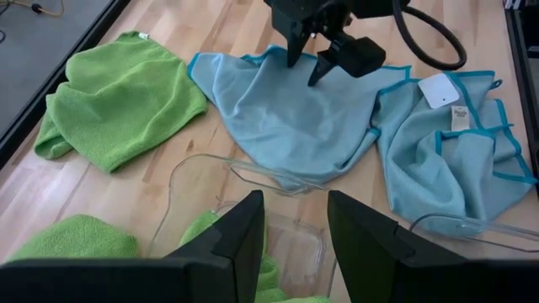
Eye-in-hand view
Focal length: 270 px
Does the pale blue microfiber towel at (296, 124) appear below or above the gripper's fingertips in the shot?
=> above
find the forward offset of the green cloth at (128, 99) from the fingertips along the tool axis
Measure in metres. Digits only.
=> 0.328
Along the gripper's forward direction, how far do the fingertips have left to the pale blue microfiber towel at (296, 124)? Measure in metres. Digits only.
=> 0.272
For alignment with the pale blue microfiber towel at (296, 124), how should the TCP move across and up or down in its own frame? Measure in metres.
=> 0.023 to the right, 0.035 down
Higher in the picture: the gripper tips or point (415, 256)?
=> the gripper tips
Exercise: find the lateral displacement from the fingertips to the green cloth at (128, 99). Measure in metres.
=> 0.234 to the left
